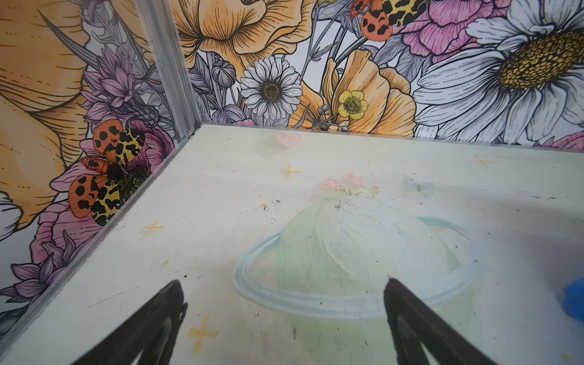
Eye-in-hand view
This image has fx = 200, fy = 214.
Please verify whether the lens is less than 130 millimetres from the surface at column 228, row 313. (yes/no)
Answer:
no
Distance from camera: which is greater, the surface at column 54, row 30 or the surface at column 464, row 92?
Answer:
the surface at column 464, row 92
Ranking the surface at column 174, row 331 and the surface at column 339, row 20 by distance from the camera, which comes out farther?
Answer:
the surface at column 339, row 20
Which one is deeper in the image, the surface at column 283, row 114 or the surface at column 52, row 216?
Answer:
the surface at column 283, row 114
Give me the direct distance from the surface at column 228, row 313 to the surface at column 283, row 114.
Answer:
366 millimetres
